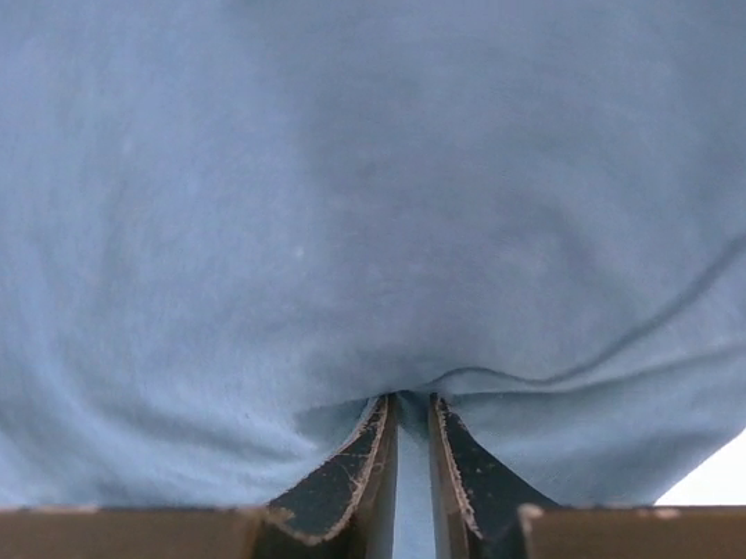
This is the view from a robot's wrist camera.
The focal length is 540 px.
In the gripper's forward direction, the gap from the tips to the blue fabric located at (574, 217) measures 1 inch.
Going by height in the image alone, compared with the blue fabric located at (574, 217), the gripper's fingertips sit lower.
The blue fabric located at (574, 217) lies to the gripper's right.
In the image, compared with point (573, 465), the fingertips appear higher.
